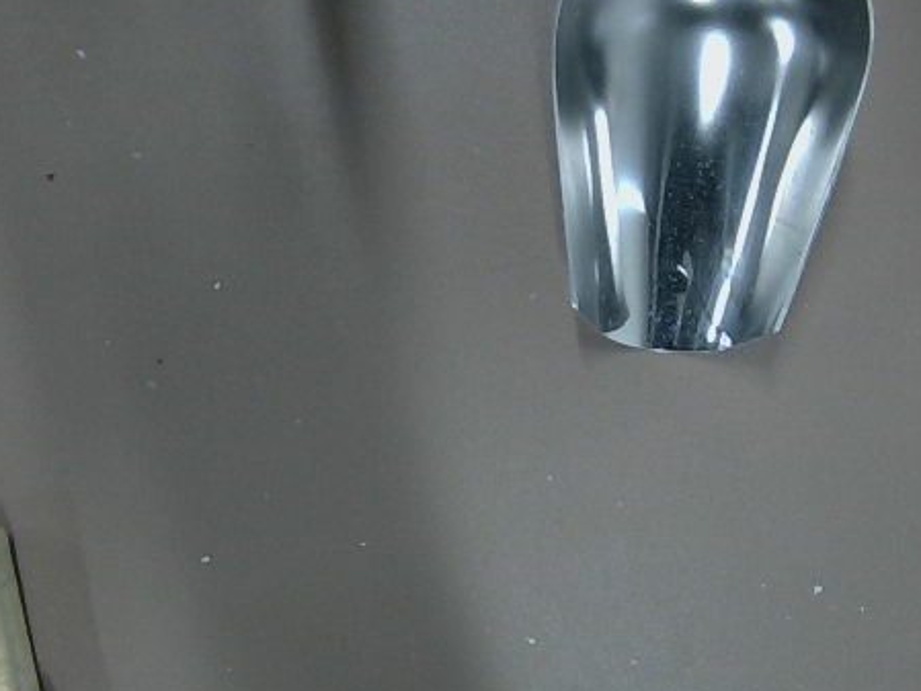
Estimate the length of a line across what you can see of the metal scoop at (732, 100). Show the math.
Actual span ≈ 9.5 cm
Endpoints: (554, 100), (860, 100)
Span in pixels = 860 − 554 = 306 px
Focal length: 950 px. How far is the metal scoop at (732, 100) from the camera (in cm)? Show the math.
Distance = focal length × actual span / span in pixels = 950 × 9.5 / 306 = 29.5 cm
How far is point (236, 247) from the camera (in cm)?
32.9
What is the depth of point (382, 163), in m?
0.328
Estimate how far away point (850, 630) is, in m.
0.340
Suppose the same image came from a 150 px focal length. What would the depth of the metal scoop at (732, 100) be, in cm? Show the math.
Distance = focal length × actual span / span in pixels = 150 × 9.5 / 306 = 4.7 cm
